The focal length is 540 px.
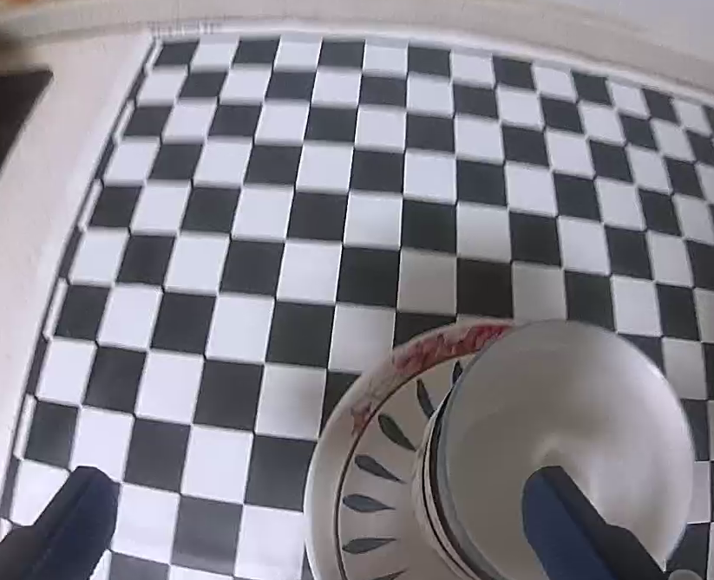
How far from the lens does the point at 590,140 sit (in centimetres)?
39.2

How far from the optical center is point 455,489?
0.555 ft

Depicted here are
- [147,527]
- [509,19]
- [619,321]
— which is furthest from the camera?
[509,19]

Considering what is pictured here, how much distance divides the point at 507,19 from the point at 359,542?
426 millimetres

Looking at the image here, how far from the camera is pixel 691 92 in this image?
43.2cm

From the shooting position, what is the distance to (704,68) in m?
0.412

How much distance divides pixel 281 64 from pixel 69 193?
0.200 meters

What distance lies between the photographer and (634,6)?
37.9 centimetres

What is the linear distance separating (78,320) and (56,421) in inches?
2.69

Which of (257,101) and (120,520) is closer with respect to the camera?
(120,520)

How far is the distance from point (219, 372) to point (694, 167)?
41.5cm

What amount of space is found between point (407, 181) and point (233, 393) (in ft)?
0.605

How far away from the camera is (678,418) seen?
18.5 cm

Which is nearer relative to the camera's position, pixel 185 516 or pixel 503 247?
pixel 185 516

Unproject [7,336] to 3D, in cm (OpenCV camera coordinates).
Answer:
(-23.6, 3.0, 30.4)

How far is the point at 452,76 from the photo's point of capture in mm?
413

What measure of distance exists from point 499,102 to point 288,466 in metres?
0.317

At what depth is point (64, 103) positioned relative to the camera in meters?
0.395

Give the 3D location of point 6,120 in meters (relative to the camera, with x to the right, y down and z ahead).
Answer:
(-0.311, -0.158, 0.387)

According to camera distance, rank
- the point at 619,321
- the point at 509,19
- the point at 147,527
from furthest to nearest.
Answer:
the point at 509,19 > the point at 619,321 > the point at 147,527

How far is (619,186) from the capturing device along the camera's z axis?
1.224 ft

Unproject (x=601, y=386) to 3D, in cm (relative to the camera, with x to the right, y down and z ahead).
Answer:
(9.6, 3.6, 19.1)

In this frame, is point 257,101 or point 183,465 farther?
point 257,101
